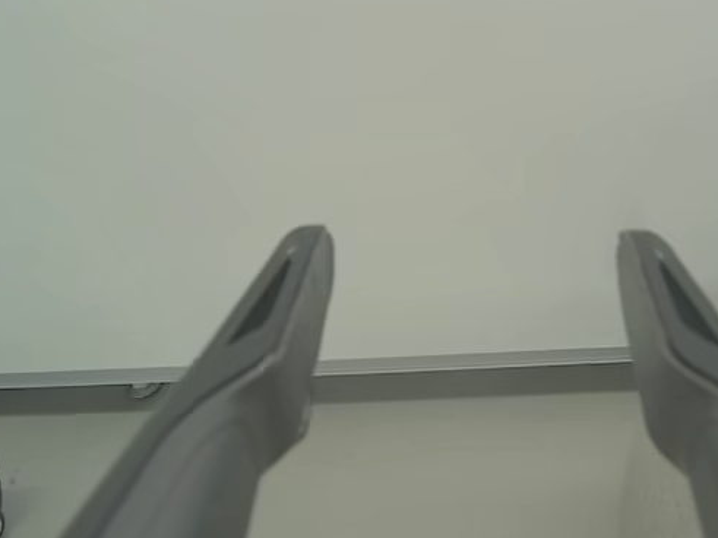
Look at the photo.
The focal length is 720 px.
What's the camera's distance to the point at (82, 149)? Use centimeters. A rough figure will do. 62 cm
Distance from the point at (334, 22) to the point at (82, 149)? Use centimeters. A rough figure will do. 24 cm
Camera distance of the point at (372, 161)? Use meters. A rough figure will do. 0.59 m
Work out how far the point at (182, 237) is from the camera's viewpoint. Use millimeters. 659 mm
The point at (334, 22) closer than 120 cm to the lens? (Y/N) Y
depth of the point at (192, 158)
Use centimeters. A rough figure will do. 61 cm
